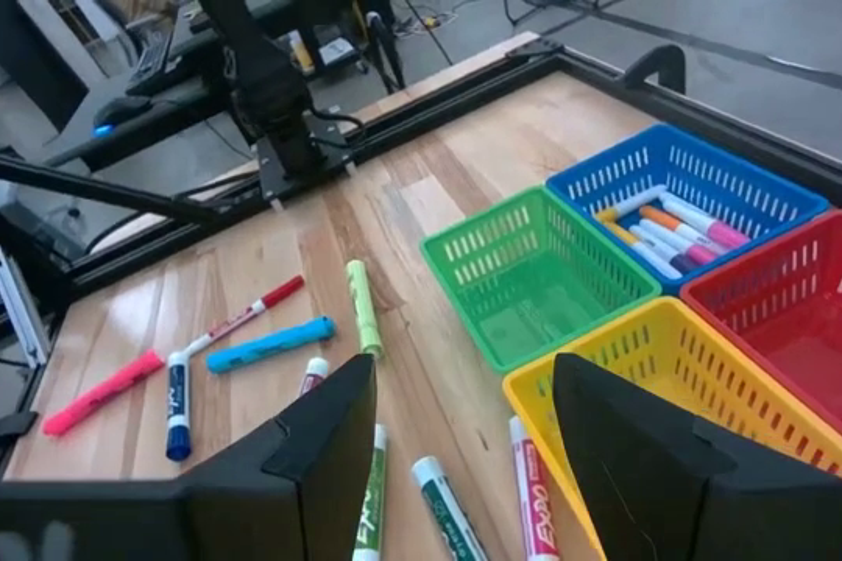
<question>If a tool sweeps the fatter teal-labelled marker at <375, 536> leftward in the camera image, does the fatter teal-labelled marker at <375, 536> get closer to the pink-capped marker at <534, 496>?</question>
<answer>no</answer>
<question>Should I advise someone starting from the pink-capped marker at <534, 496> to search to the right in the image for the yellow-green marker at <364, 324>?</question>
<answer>no</answer>
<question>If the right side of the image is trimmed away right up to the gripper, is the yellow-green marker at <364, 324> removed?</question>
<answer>no</answer>
